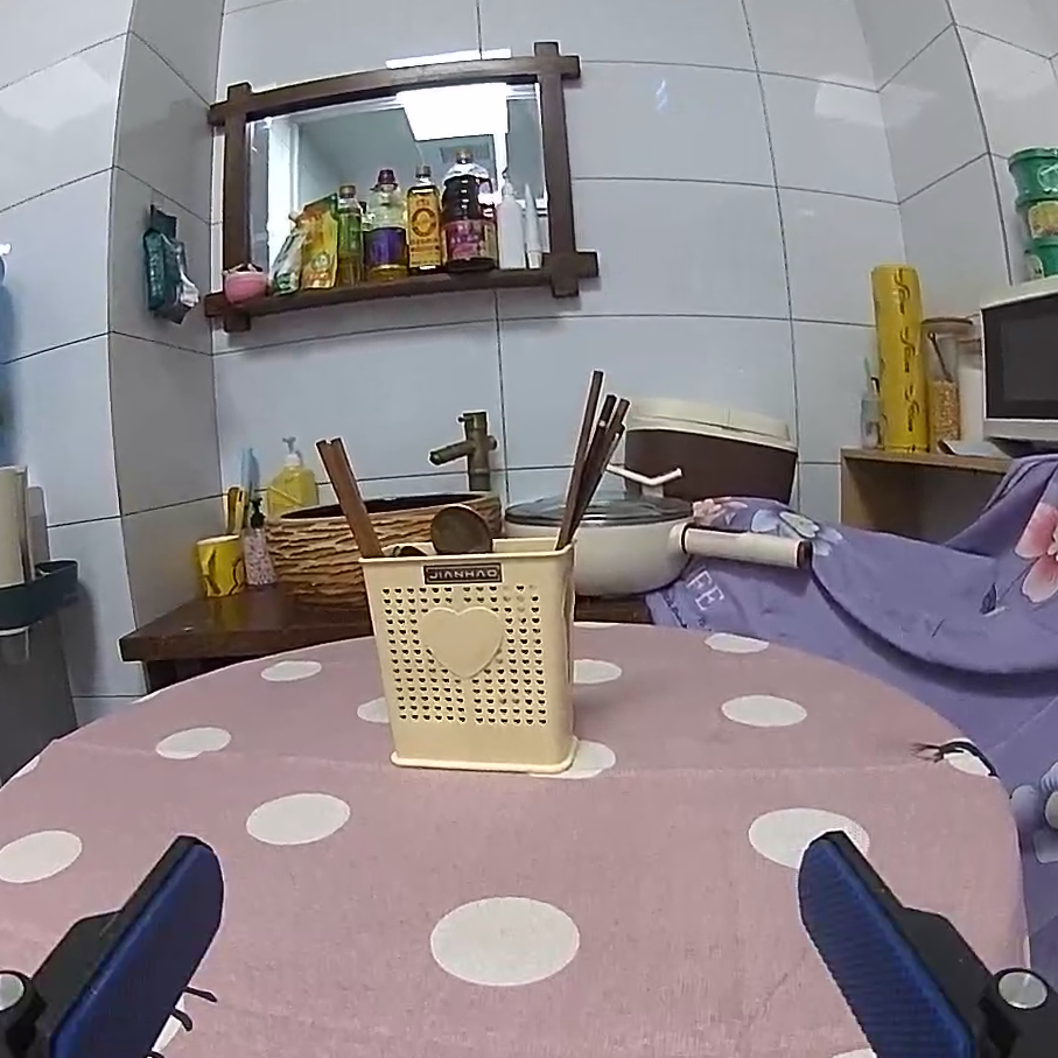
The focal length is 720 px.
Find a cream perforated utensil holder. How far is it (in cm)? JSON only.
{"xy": [473, 637], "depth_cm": 47.7}
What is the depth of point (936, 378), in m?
1.100
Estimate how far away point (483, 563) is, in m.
0.459
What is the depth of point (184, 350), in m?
1.199
